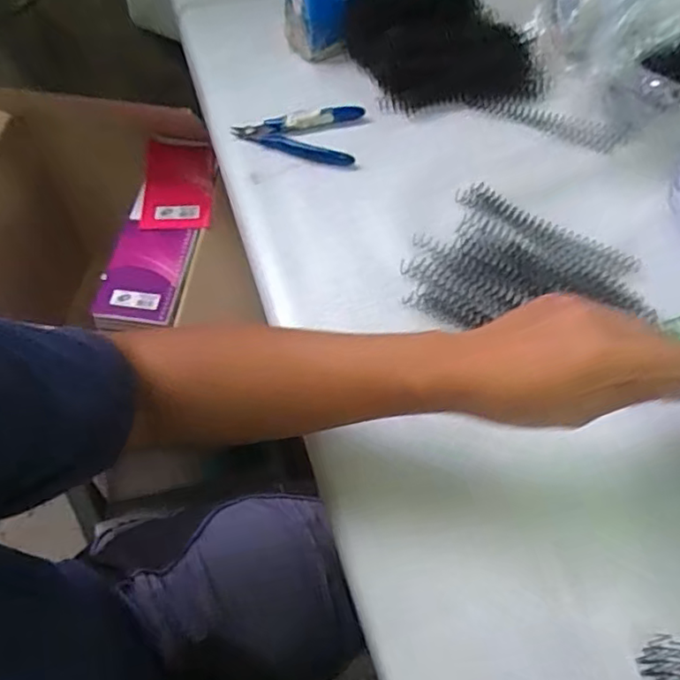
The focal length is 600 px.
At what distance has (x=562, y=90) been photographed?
60.2cm

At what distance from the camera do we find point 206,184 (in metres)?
0.723

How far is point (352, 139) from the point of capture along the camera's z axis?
0.583m

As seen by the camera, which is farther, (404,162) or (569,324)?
(404,162)

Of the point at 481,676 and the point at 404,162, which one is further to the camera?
the point at 404,162

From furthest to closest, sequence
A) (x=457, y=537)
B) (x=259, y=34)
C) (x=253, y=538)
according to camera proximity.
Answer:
(x=259, y=34) > (x=253, y=538) > (x=457, y=537)

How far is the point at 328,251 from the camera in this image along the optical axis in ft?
1.703

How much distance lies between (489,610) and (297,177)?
39.4 centimetres

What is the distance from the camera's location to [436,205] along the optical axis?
53.2 cm

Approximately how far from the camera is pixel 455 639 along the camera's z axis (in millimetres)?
358

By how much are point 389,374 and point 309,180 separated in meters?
0.277

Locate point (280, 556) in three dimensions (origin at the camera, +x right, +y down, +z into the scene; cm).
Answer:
(-5.2, 19.0, 51.2)

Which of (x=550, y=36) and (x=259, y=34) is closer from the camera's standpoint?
(x=550, y=36)

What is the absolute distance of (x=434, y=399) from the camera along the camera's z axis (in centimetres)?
33.6

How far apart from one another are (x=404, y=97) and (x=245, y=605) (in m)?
0.493

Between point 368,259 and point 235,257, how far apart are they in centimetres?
33.5

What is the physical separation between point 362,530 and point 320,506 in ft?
0.538

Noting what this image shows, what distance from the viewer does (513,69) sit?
0.614 metres

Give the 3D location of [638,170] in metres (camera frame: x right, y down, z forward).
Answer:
(0.267, -0.151, 0.552)

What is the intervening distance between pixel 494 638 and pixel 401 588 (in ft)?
0.205

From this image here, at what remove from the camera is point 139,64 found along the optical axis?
98.3cm

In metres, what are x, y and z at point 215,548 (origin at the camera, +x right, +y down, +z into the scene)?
(-0.107, 0.179, 0.498)

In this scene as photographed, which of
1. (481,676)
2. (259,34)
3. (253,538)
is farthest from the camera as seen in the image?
(259,34)
